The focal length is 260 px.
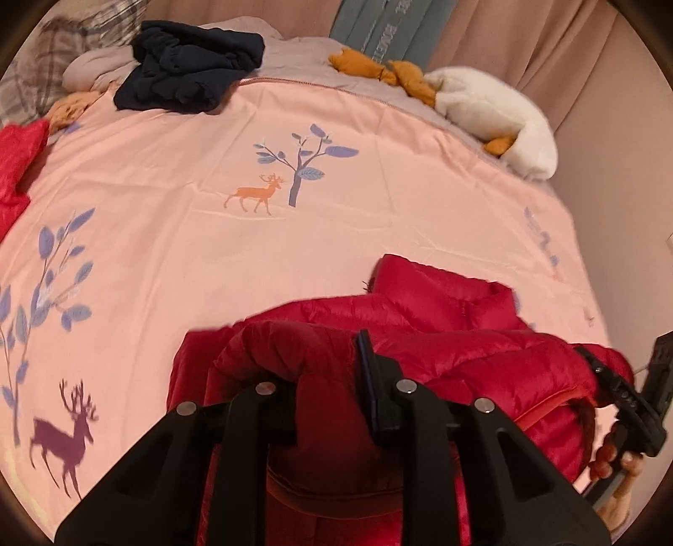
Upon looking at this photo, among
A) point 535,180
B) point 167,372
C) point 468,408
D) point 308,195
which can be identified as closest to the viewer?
point 468,408

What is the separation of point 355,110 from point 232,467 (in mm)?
534

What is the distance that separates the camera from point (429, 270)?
0.265 m

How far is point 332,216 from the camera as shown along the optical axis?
0.302m

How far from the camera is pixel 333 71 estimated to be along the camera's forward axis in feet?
1.822

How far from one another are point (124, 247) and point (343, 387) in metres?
0.251

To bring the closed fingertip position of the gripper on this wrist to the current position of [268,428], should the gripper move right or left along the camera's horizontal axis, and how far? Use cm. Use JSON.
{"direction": "left", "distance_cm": 2.0}

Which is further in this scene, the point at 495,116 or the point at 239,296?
the point at 495,116

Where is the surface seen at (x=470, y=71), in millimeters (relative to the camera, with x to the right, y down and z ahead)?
(394, -580, 495)

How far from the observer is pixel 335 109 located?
42.9 centimetres

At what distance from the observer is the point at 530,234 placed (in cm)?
48.6

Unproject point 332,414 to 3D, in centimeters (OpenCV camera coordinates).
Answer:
(-0.1, 4.7, 7.6)

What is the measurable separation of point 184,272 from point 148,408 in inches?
4.91

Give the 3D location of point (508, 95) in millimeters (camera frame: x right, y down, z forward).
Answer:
(495, -504, 474)

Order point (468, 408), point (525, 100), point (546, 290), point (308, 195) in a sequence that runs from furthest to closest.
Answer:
point (525, 100), point (546, 290), point (308, 195), point (468, 408)

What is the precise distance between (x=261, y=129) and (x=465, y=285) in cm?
39.2

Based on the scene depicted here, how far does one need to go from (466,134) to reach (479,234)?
0.377 m

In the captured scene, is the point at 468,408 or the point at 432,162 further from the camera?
the point at 432,162

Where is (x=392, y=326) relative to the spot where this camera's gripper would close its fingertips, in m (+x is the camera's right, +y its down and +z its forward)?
(0.050, 0.010, 0.082)

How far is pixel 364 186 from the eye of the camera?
0.358 meters

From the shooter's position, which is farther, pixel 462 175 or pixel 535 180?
pixel 535 180

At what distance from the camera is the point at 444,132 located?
1.535 feet

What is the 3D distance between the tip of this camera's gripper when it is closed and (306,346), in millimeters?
35

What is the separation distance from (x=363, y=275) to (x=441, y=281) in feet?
0.279

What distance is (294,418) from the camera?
0.074m

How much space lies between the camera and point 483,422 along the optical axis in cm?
5.9

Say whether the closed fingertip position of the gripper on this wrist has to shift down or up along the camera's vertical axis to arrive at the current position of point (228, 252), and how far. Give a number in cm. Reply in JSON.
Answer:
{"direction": "up", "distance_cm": 5.4}
